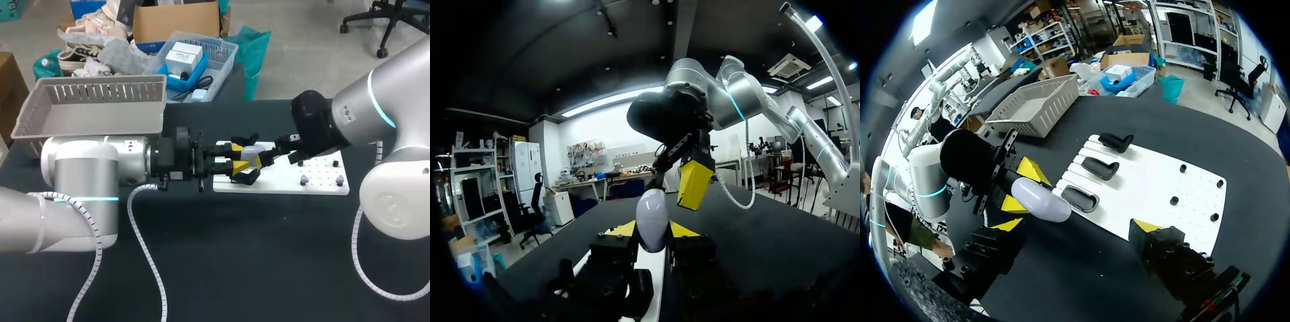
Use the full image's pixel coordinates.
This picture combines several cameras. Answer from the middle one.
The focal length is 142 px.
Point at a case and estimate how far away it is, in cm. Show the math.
Pixel: (651, 216)
Endpoints: (635, 220), (668, 220)
Span in the image = 668 - 635 = 33 px
True span ≈ 2.6 cm
Depth = focal length · true span / span in the image = 142 · 2.6 / 33 = 11.2 cm
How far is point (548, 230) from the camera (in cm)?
180.3
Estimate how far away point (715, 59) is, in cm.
244.7
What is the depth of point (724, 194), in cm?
51.4
